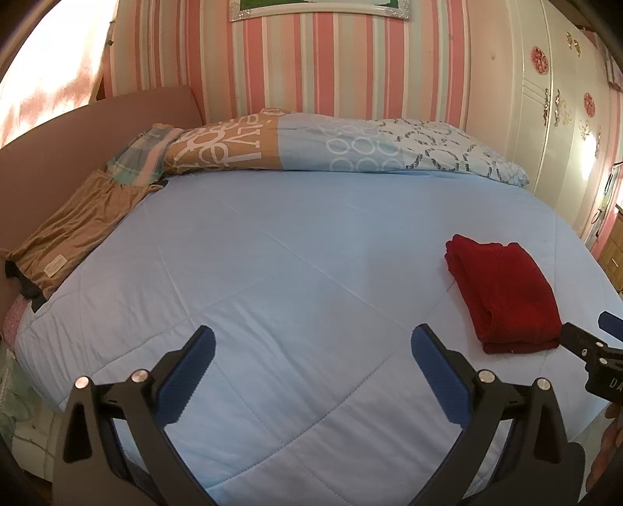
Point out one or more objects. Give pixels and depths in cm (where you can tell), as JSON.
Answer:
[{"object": "brown garment", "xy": [78, 226]}, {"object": "checked cloth", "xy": [144, 156], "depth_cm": 92.7}, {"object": "patterned pillow", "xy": [331, 144], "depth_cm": 86.4}, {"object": "white wardrobe", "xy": [553, 117]}]

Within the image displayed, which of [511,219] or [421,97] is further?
[421,97]

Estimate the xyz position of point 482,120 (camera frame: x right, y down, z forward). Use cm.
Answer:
(126.2, -100.3, 122.2)

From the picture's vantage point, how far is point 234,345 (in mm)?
322

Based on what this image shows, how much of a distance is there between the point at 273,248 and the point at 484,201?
771mm

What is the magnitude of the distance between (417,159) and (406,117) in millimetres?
1025

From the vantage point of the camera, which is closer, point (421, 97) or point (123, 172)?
point (123, 172)

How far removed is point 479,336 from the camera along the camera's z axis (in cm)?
27.9

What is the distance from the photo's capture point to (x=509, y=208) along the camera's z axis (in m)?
0.67

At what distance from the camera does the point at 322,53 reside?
128.8 centimetres

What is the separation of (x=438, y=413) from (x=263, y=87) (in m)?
2.02

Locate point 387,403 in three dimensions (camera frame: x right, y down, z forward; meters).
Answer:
(0.095, 0.185, 0.250)

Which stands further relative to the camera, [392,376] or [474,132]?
[474,132]

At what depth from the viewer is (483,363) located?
10.51 inches

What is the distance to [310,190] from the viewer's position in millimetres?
748

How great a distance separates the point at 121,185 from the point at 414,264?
1.16 meters

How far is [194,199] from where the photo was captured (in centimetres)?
74.2

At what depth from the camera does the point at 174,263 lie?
472 millimetres
